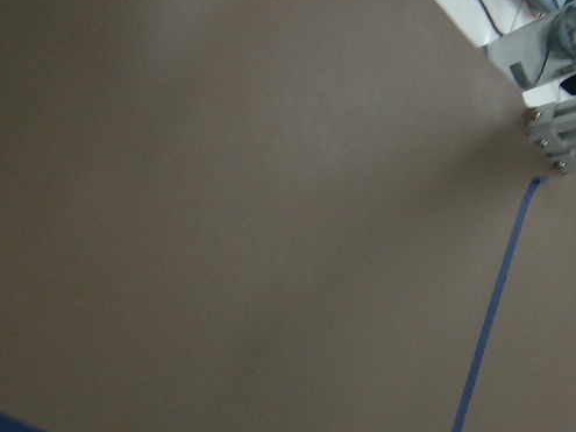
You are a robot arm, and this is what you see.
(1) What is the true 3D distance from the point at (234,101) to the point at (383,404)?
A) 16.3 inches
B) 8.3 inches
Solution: B)
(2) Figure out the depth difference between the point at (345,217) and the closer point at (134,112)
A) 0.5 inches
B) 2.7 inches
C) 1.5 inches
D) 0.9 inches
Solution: B)
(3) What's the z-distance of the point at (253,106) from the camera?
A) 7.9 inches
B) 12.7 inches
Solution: B)
